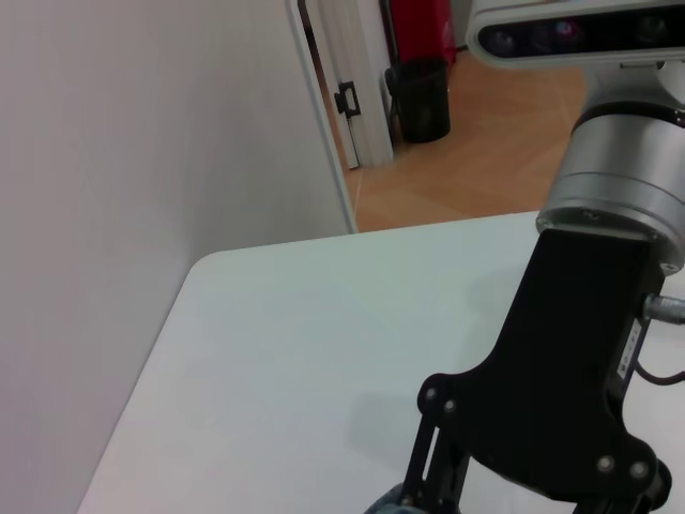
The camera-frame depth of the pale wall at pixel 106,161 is 56.1 centimeters.
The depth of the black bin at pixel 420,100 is 214.6 centimeters.
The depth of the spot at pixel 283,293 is 61.6 centimeters.
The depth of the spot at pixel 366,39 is 201.8 centimeters.
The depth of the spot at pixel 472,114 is 230.2 centimeters.
